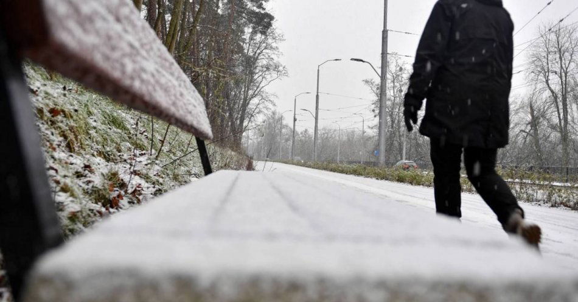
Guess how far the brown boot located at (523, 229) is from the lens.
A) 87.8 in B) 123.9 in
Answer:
A
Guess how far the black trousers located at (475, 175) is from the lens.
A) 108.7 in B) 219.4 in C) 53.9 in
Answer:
A
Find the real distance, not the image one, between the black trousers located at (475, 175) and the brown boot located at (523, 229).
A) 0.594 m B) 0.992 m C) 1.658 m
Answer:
A
